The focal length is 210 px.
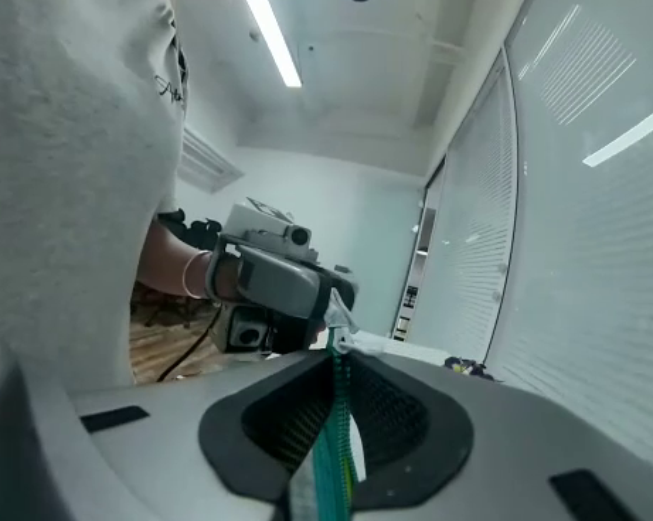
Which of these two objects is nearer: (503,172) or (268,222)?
(268,222)

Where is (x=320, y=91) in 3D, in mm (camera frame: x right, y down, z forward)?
(-120, -2446, 2589)

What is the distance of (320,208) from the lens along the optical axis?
2785 mm

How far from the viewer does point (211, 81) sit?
7.334 ft

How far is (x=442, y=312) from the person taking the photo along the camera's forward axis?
105.5 centimetres

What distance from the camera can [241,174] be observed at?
311.1cm

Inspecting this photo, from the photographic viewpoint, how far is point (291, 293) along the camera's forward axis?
4.75 inches

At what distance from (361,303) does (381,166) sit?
1.848 m

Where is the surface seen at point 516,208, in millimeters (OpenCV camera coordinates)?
(641, -167, 558)

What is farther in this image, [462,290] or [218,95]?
[218,95]

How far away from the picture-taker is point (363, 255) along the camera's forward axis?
2.631m

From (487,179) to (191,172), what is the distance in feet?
11.527

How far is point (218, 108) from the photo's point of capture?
2.575m

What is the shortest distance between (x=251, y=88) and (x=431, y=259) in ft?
11.526

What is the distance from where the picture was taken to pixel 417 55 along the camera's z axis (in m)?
1.558

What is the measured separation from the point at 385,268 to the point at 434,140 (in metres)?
1.769

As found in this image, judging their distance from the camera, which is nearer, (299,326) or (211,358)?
(299,326)
